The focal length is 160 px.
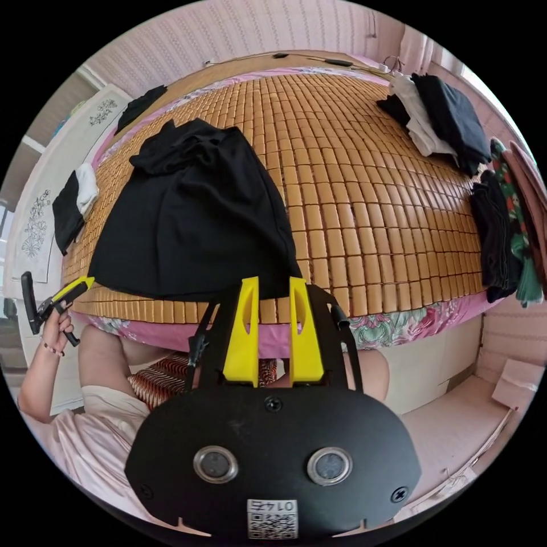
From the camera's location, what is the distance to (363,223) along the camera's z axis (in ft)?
0.685

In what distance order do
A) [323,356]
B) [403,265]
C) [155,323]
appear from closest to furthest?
[323,356], [403,265], [155,323]

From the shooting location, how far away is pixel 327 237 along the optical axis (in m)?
0.214

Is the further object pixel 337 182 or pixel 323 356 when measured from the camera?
pixel 337 182

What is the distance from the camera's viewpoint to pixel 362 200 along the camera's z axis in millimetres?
211

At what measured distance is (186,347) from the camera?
247mm

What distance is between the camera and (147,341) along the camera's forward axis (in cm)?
27.0

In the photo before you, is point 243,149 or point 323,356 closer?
point 323,356

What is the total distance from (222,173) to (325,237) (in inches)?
7.82

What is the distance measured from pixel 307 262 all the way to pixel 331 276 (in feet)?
0.125

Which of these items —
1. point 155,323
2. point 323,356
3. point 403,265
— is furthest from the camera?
point 155,323

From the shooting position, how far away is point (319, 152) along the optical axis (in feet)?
0.754

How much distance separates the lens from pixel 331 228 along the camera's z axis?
0.215 meters

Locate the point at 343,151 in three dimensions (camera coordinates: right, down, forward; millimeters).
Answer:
(127, -236, 224)

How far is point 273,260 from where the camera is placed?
0.214 m

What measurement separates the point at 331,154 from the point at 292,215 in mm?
153

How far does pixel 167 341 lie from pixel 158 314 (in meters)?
0.055

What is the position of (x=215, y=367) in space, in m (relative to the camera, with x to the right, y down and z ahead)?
(-0.025, 0.038, 0.060)

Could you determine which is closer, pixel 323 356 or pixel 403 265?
pixel 323 356

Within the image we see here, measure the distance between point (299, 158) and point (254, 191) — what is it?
4.35 inches

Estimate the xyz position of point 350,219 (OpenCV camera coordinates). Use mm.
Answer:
(113, -88, 212)

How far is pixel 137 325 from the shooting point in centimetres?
25.1

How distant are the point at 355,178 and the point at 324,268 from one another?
0.169m
